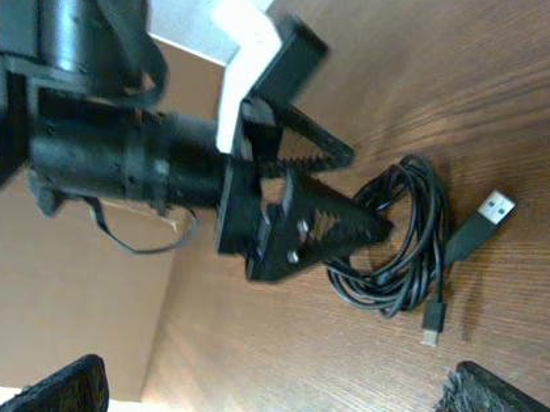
To avoid the coil at pixel (411, 236), the gripper should sidestep left.
On the horizontal axis of the image, the USB plug at pixel (496, 205) is positioned relative to the gripper on the right.
